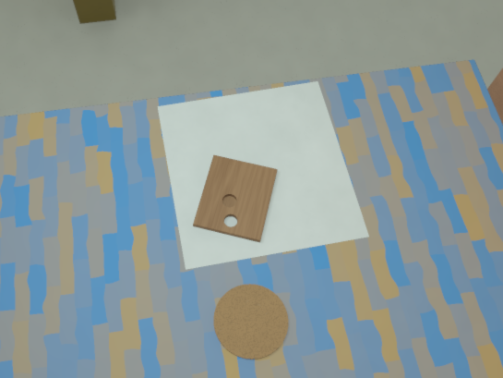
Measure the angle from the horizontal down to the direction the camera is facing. Around 64°.
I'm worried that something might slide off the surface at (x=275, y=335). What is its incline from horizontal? Around 0°.
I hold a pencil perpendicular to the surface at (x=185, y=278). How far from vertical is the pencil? Around 0°.
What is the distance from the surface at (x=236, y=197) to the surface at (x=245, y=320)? Around 18 centimetres.
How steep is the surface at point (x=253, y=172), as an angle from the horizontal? Around 0°.
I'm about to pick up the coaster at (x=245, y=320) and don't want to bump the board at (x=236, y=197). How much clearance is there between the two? Around 6 centimetres.
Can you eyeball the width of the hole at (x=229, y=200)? Around 2 centimetres.
